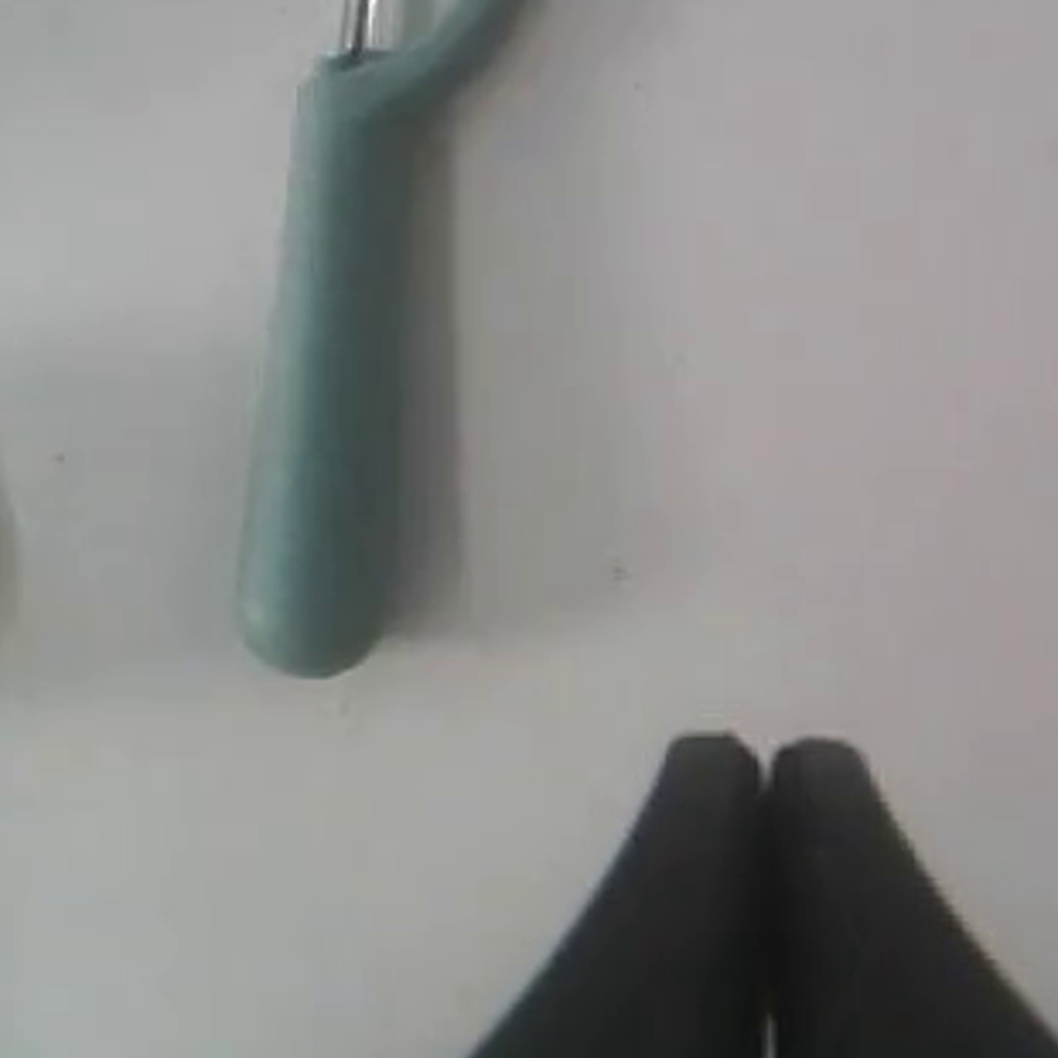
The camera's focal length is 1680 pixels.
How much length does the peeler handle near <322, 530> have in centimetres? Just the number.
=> 10.2
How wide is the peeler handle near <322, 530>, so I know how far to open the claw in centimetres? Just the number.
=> 2.2
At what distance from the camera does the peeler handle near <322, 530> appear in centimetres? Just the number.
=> 26.9
